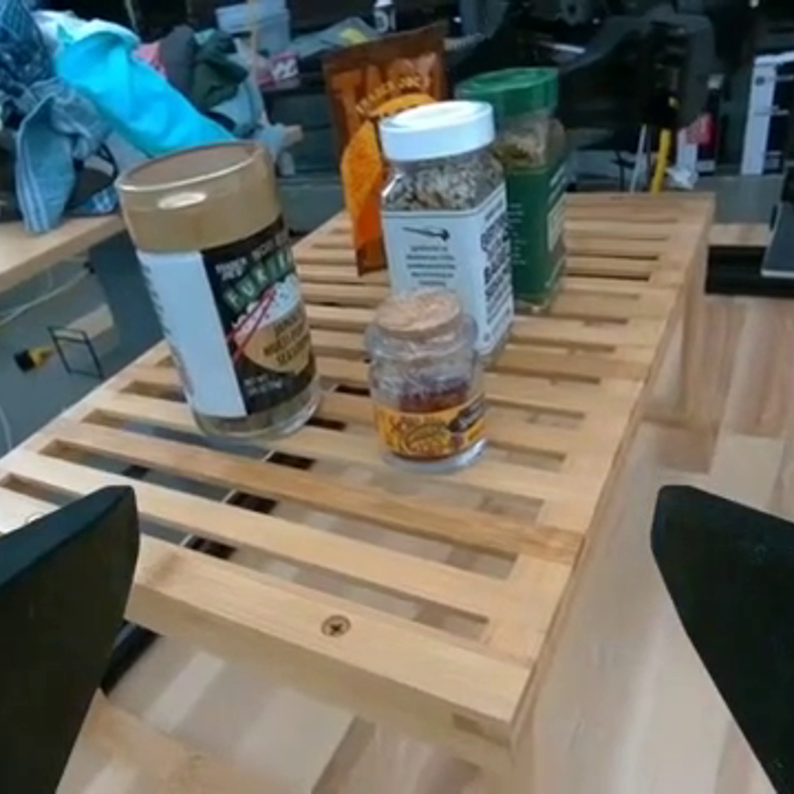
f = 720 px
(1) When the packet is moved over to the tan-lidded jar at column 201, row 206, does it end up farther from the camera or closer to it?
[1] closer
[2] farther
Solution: 1
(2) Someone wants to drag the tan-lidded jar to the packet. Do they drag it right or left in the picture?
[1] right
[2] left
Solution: 1
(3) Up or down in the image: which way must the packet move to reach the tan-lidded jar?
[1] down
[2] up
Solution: 1
